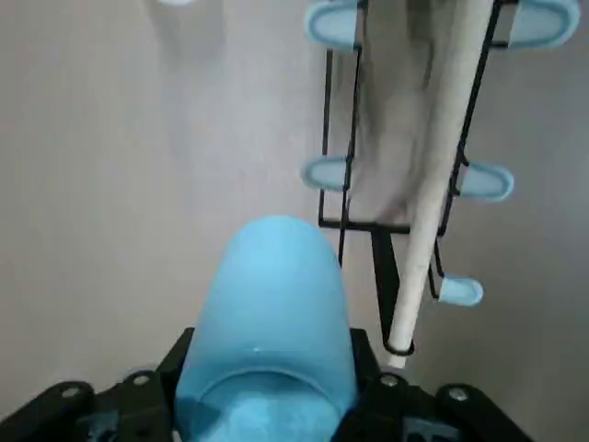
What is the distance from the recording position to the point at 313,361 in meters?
0.10

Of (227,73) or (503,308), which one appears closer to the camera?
(227,73)

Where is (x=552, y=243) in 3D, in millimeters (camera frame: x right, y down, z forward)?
(268, 18, 369)

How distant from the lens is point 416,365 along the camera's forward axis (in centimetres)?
47.2

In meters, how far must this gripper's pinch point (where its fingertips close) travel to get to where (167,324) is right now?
0.38

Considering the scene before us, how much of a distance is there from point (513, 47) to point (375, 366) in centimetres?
15.2

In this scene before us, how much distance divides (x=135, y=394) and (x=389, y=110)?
30.5 centimetres

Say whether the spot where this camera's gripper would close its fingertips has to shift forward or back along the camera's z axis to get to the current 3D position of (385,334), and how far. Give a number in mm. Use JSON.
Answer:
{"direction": "forward", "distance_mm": 82}

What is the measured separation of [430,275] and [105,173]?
347 millimetres

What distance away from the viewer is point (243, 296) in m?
0.12

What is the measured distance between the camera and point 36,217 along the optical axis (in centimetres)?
42.8

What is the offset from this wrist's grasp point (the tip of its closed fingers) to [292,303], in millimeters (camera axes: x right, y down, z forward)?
(7, -26, -41)

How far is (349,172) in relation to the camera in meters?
0.22

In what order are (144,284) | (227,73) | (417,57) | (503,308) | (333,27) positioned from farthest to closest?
(144,284) → (503,308) → (227,73) → (417,57) → (333,27)

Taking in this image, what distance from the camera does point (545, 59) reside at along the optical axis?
0.967ft

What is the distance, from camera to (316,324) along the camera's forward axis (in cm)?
11.2

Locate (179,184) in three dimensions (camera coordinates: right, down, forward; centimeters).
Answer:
(-12.6, -4.5, 38.6)

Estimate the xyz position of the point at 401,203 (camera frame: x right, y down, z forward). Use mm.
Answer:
(109, -23, 368)

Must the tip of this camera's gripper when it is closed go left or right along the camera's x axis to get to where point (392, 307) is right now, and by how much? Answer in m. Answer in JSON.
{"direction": "right", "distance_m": 0.078}

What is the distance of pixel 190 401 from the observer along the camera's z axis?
3.92 inches

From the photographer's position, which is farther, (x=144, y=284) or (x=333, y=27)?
(x=144, y=284)

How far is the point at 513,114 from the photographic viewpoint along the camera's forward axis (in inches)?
12.47

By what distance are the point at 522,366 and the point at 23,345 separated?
2.335 ft

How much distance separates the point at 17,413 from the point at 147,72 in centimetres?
32.0

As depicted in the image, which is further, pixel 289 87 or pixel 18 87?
pixel 18 87

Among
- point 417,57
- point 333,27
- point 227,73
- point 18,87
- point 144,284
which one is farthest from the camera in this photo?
point 144,284

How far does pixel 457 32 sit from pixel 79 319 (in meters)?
0.56
